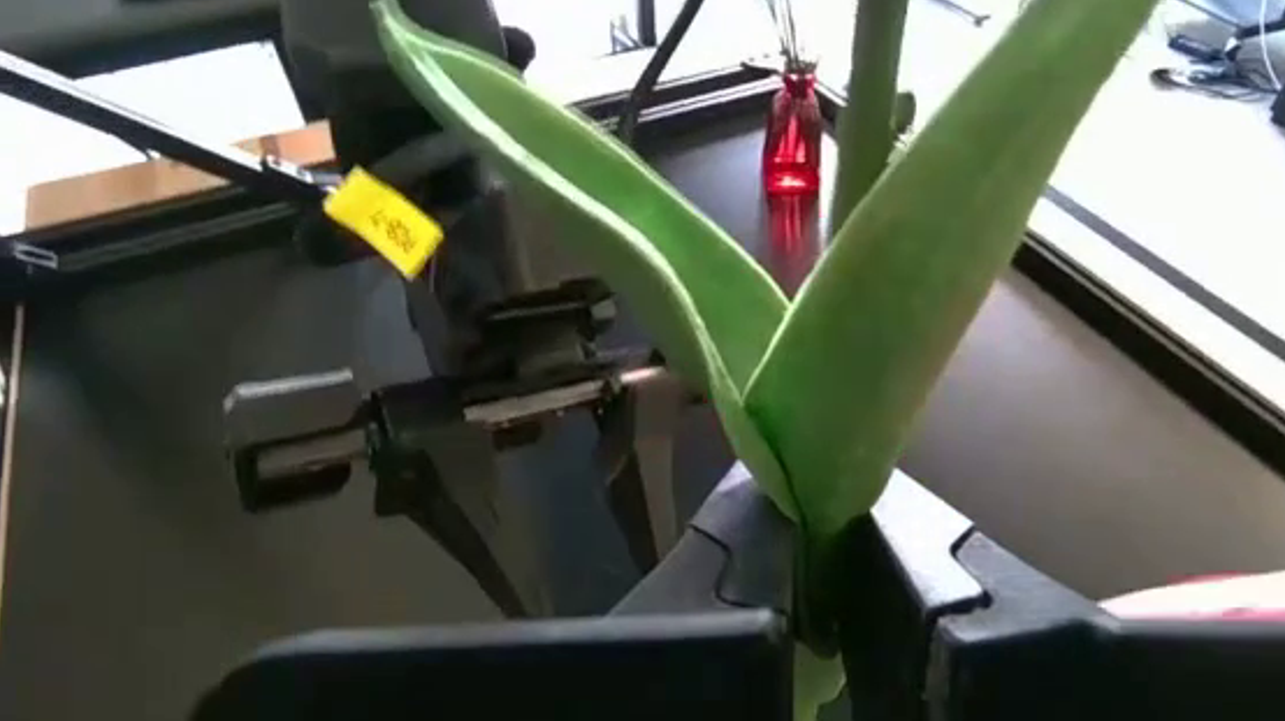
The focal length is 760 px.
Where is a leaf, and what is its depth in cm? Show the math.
Pixel: (891, 295)
Endpoints: (888, 168), (1020, 242)
Size in the image = √((1020 − 888)² + (242 − 168)²) = 151 px
Real size ≈ 1.6 cm
Depth = focal length × real size ÷ size in the image = 760 × 1.6 ÷ 151 = 8.1 cm
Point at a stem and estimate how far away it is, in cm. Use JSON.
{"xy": [866, 133], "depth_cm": 8.6}
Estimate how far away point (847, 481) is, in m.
0.088
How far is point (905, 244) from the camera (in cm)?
7.6
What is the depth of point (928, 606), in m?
0.061
